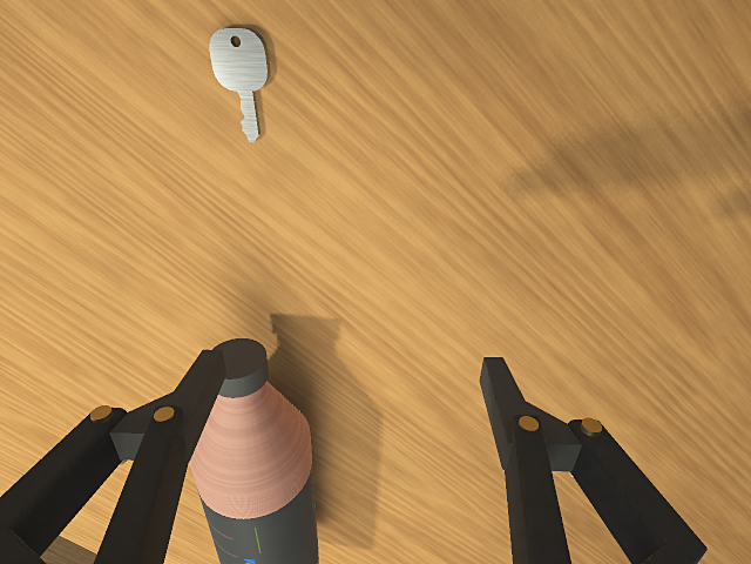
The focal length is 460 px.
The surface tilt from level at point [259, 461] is 42°.
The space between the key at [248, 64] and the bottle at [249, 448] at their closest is 102 mm.
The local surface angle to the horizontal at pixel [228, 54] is 0°.
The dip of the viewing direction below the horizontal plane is 56°.
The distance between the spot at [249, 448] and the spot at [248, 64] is 182 mm.
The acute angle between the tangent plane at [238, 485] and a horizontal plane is 28°.
